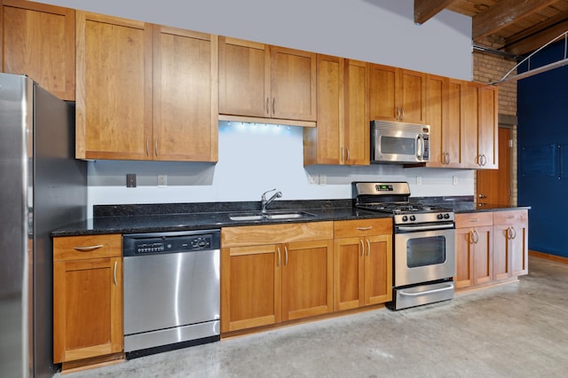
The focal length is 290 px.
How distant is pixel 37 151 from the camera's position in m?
1.63

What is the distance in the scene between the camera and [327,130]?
2812 millimetres

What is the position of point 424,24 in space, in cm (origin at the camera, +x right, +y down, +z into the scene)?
(179, -209, 369)

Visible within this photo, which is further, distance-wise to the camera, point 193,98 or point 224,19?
point 224,19

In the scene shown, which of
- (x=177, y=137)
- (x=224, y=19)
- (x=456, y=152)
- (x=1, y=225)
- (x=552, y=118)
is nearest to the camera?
(x=1, y=225)

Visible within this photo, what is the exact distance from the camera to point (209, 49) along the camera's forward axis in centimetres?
236

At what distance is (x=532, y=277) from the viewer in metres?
3.70

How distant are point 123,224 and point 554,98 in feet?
19.7

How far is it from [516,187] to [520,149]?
2.11 feet

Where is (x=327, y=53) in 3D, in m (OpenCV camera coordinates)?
(0.48, -1.49, 3.21)

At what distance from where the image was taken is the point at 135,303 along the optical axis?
195cm

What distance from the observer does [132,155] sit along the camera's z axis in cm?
220

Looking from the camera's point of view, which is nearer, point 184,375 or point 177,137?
point 184,375

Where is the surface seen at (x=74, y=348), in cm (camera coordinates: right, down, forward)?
(-132, 101, 184)

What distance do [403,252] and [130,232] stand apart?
230 cm

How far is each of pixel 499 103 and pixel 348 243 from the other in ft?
13.9

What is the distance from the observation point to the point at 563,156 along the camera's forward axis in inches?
169

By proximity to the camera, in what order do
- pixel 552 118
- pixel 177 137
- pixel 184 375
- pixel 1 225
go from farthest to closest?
pixel 552 118
pixel 177 137
pixel 184 375
pixel 1 225

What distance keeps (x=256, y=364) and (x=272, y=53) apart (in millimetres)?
2453

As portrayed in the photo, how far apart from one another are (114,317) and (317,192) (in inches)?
82.1

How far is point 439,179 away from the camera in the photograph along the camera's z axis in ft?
12.4

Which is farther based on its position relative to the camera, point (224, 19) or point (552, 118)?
point (552, 118)

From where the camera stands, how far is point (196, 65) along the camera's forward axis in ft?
7.64
